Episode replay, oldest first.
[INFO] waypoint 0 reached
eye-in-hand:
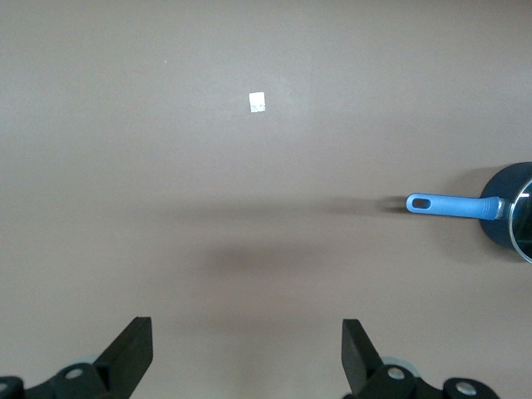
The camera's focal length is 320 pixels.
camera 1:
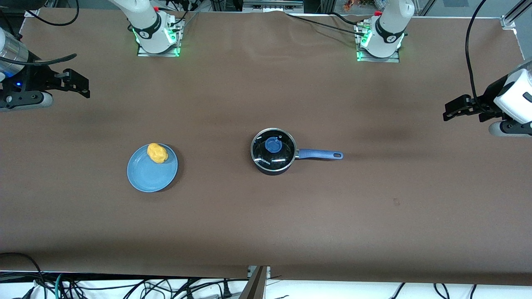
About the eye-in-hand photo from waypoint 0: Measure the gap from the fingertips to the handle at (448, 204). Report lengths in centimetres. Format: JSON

{"answer_cm": 44.3}

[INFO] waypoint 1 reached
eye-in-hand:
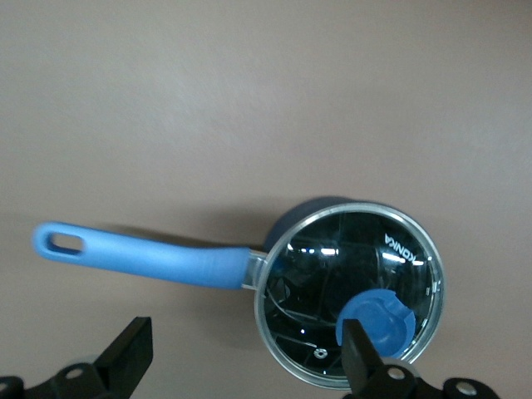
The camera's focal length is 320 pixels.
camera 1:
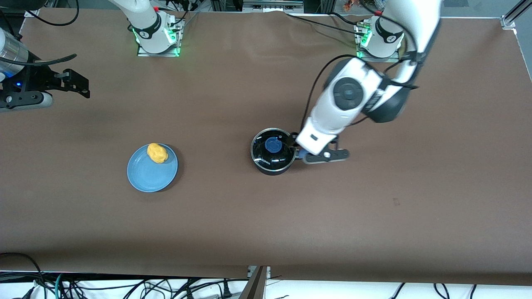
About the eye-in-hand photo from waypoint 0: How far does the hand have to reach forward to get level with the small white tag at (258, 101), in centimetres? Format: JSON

{"answer_cm": 39.9}

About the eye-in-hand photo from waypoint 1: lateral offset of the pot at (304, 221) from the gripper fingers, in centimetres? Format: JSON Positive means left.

{"left_cm": -4.0}

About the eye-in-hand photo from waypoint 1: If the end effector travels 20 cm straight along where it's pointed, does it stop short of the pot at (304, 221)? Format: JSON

{"answer": false}

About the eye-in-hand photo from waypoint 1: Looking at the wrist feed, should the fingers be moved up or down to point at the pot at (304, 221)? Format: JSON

{"answer": "up"}

